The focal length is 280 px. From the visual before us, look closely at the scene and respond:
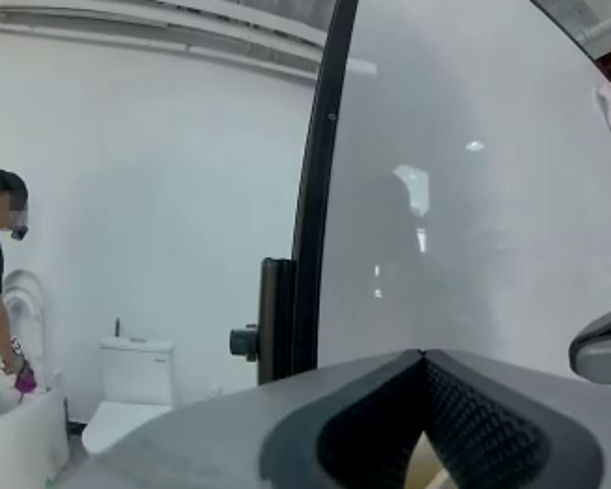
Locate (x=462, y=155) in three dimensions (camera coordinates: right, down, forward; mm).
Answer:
(156, -90, 246)

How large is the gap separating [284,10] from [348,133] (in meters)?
2.083

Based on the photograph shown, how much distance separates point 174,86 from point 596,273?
2256 millimetres

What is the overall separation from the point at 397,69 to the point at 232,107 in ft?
6.061

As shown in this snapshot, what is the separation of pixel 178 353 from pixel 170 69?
1.757 m

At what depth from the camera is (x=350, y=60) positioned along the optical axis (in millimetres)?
220

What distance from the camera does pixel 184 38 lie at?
1660 millimetres

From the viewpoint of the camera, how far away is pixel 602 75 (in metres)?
0.379

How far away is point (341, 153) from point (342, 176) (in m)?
0.018

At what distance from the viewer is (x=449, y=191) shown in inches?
9.44

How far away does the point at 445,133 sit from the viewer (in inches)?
9.51

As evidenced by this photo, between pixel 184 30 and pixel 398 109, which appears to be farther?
pixel 184 30

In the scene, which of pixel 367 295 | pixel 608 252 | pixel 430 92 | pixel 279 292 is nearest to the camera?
pixel 279 292

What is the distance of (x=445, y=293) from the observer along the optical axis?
0.769 ft

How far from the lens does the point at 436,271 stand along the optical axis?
23.3 centimetres

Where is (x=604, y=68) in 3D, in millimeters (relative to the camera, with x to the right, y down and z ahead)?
(2028, -1261, 992)

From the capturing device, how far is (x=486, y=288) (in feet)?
0.806

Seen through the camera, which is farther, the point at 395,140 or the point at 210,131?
the point at 210,131

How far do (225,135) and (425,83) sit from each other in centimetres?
179.1

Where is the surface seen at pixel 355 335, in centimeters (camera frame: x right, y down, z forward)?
(3.5, 6.9, 21.3)

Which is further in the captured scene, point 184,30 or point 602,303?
point 184,30

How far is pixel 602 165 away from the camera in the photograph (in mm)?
331

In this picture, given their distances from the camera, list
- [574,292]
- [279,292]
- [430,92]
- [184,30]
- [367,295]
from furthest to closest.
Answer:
1. [184,30]
2. [574,292]
3. [430,92]
4. [367,295]
5. [279,292]
